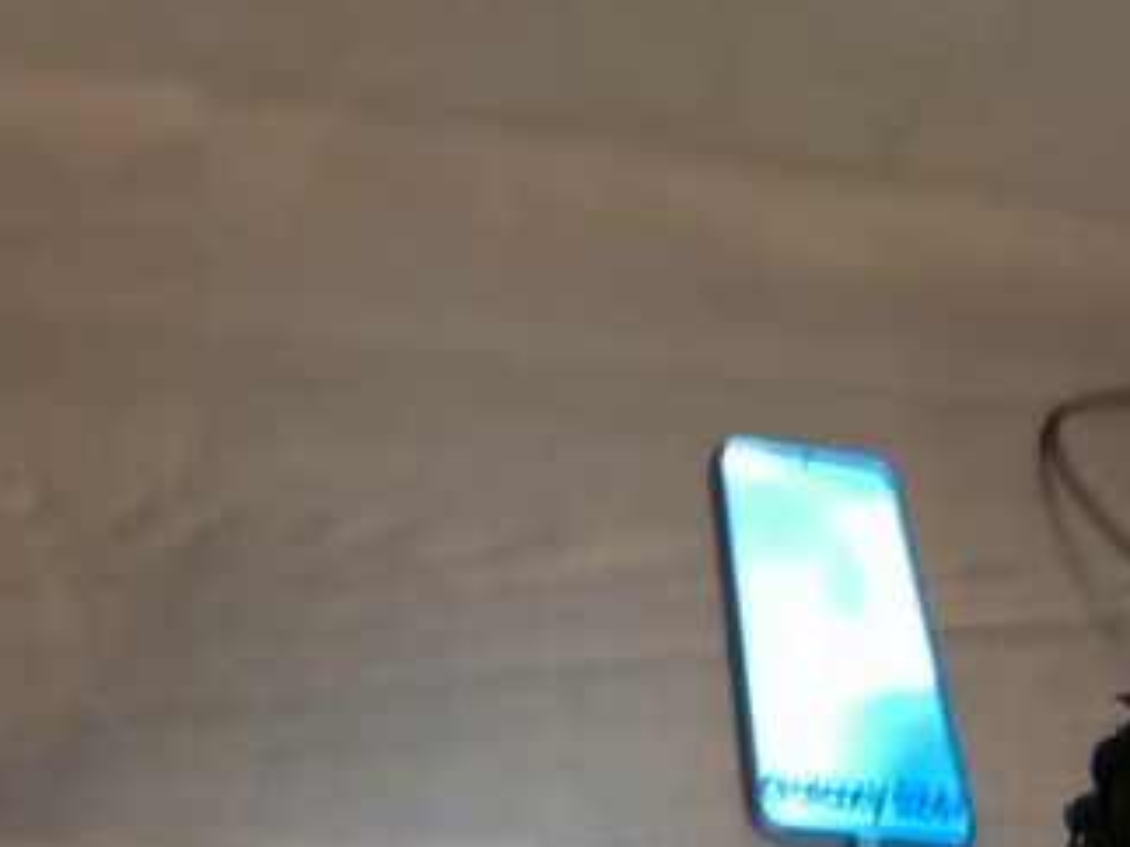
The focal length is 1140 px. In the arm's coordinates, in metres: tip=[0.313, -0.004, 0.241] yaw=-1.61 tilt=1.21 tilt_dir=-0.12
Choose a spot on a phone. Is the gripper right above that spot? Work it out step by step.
Phone: pixel (841, 691)
Going straight down, the gripper lands: below the image
Gap right in the image ~ 0.181 m
Gap up in the image ~ 0.152 m
Image right, in the arm's axes = (cos(yaw), sin(yaw)) = (cos(-1.61), sin(-1.61)) = (-0.039, -0.999)
Image up, in the arm's axes = (-sin(yaw), cos(yaw)) = (0.999, -0.039)
Move = gap right * image right + gap up * image up = 0.181 * (-0.039, -0.999) + 0.152 * (0.999, -0.039) = (0.145, -0.187) m
New position = tip + move = (0.313, -0.004) + (0.145, -0.187) = (0.458, -0.191) m
Distance to move = sqrt(0.145**2 + (-0.187)**2) = 0.237 m
Lined up (within 0.02 m)? 0.237 >= 0.02, so no
